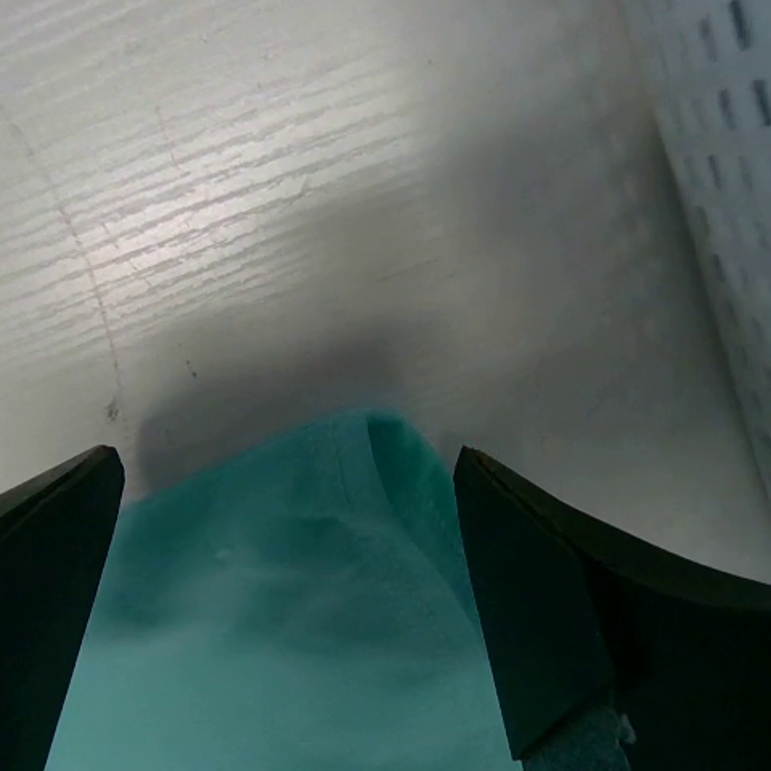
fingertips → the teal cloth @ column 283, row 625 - 2 in
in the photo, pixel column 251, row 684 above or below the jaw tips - below
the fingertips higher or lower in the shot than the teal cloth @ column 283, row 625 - higher
